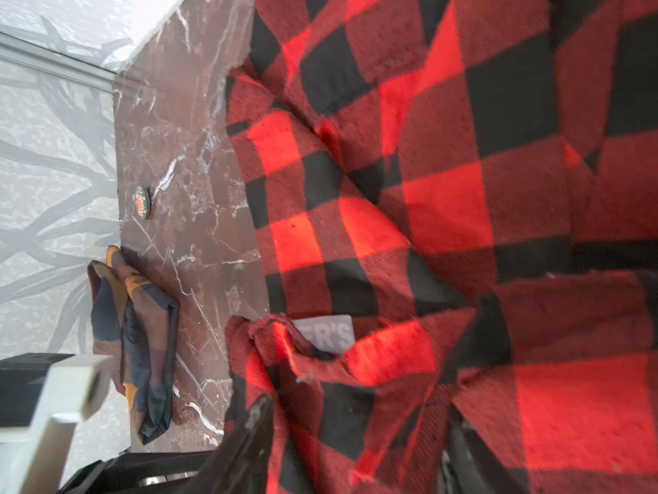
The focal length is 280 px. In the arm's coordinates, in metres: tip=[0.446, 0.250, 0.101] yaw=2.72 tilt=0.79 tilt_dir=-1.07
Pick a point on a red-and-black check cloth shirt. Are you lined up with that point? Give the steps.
Red-and-black check cloth shirt: pixel (496, 163)
Where the gripper would land if lowered straight down: (402, 364)
Error right in the picture ≈ 0.033 m
Error up in the picture ≈ 0.085 m
Picture right, in the arm's axes = (cos(yaw), sin(yaw)) = (cos(2.72), sin(2.72)) = (-0.912, 0.409)
Picture up, in the arm's axes = (-sin(yaw), cos(yaw)) = (-0.409, -0.912)
Move = error right × picture right + error up × picture up = 0.033 × (-0.912, 0.409) + 0.085 × (-0.409, -0.912) = (-0.065, -0.064) m
New position = tip + move = (0.446, 0.250) + (-0.065, -0.064) = (0.381, 0.186) m
Length of the move = √((-0.065)² + (-0.064)²) = 0.091 m
Lined up (within 0.02 m)? 0.091 ≥ 0.02, so no
